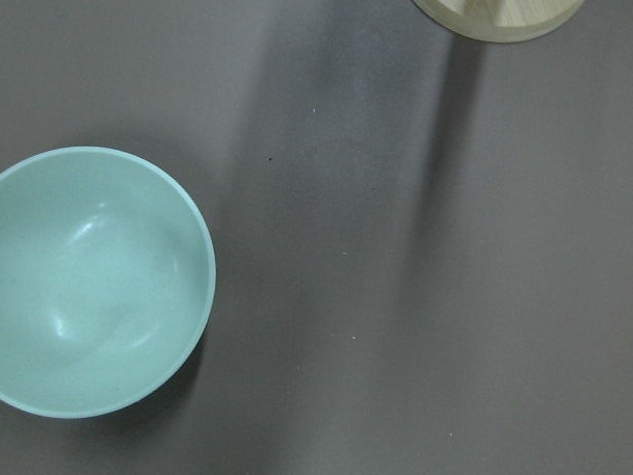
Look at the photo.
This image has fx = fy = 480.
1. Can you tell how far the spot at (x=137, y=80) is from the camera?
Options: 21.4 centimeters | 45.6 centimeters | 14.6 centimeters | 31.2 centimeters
31.2 centimeters
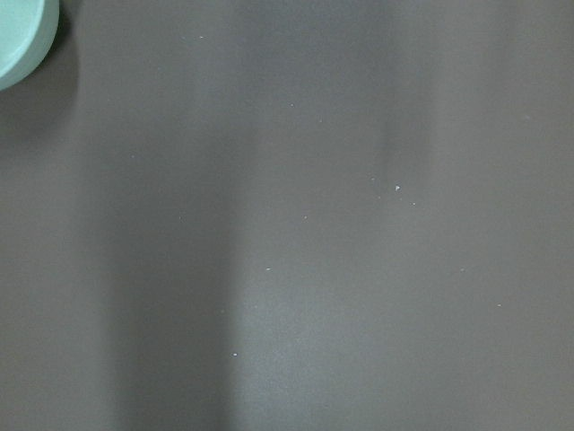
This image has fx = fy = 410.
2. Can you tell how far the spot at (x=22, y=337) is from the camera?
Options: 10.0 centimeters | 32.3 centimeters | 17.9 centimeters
32.3 centimeters
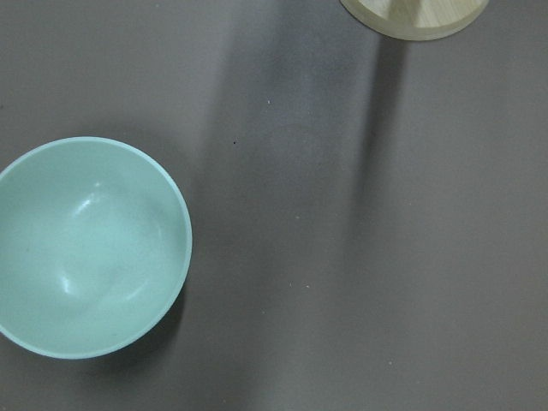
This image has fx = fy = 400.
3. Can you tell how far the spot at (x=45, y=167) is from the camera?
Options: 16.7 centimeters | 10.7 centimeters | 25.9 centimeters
25.9 centimeters
